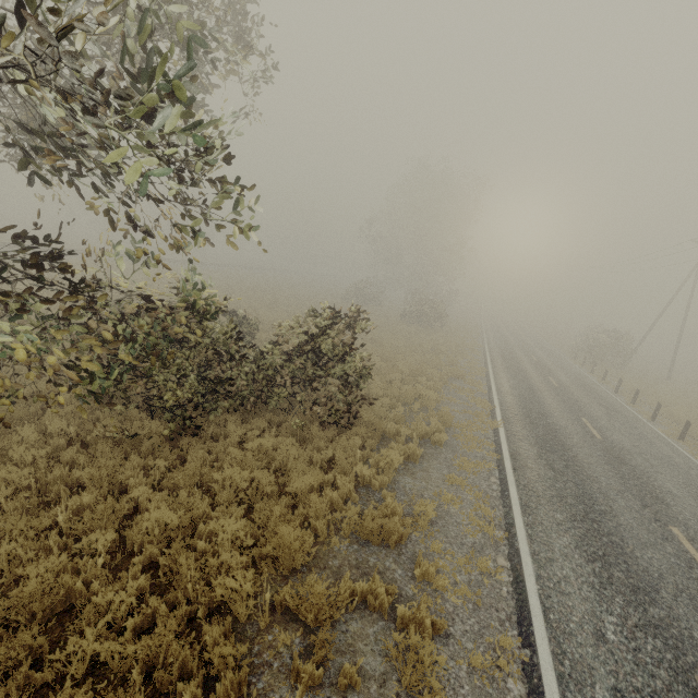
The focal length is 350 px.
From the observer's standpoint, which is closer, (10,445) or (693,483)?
(10,445)

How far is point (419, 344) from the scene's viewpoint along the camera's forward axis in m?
24.7

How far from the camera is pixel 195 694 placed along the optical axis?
3.77 meters

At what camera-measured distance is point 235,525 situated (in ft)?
18.5

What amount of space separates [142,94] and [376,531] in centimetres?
703

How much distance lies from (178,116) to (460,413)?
13163mm

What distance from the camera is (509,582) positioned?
6.07 metres

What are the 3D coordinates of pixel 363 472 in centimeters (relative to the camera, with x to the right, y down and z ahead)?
(34, 282, 794)

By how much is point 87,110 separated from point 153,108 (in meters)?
0.86

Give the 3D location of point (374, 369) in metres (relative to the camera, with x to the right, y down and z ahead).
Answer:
(1.17, 0.93, 16.00)

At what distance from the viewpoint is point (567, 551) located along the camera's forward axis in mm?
6867

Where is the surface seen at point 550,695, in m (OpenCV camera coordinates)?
(2.51, 4.31, 4.35)

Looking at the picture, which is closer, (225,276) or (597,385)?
(597,385)

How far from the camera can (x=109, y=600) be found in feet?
14.1

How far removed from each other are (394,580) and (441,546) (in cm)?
135

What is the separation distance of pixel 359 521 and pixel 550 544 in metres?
4.01

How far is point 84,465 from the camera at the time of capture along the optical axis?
697 centimetres

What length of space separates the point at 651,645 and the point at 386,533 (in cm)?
413

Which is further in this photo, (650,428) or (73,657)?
(650,428)

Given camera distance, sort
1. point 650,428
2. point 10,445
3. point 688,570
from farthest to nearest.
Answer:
1. point 650,428
2. point 688,570
3. point 10,445

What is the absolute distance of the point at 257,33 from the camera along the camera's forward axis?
9055 mm

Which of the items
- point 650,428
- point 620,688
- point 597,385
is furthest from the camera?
point 597,385

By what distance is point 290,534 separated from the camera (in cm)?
562
